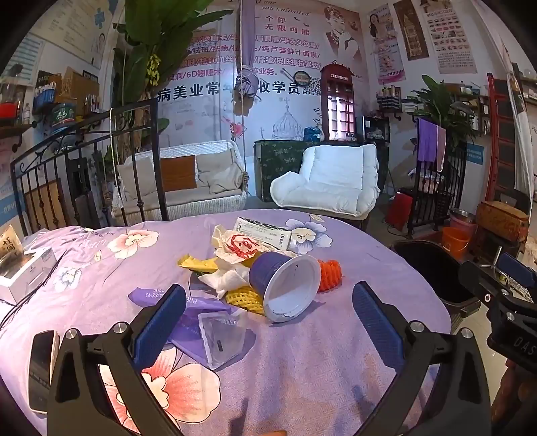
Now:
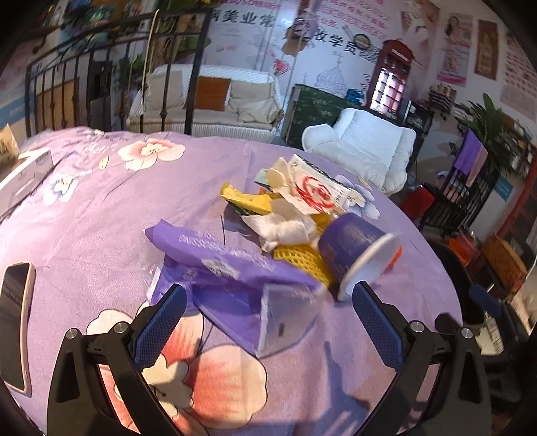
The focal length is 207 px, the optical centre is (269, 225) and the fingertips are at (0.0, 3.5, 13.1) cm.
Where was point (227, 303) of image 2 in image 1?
[186, 335]
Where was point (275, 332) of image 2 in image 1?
[216, 348]
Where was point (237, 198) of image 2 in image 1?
[193, 265]
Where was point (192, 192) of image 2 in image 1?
[167, 268]
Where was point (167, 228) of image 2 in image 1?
[140, 291]
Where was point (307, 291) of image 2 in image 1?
[229, 316]
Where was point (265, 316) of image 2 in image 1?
[204, 336]
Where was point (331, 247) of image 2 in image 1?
[254, 283]
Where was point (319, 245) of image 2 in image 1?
[251, 284]
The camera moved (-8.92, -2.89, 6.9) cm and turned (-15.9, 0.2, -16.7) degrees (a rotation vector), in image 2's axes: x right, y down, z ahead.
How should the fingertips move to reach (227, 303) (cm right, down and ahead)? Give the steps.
Same point in image 1: (186, 335)
Lens distortion: too large to triangulate
Estimated depth ~ 15.7 cm
Right of the camera ~ -3.5 cm
Down from the camera ~ 6.3 cm
From the fingertips = (right, down, depth) - fingertips = (-3.5, 6.3, 15.7) - (0.0, 3.5, 13.1) = (-3.5, 2.8, 2.6) cm
Would the fingertips close on that exact spot? no
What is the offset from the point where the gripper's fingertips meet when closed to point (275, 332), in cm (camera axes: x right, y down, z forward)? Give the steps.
Same point in image 1: (216, 348)
Lens distortion: too large to triangulate
Estimated depth ~ 14.3 cm
Right of the camera ~ 0.4 cm
Down from the camera ~ 8.2 cm
From the fingertips = (right, down, depth) - fingertips = (0.4, 8.2, 14.3) - (0.0, 3.5, 13.1) = (0.4, 4.7, 1.2) cm
Would the fingertips close on that exact spot? no
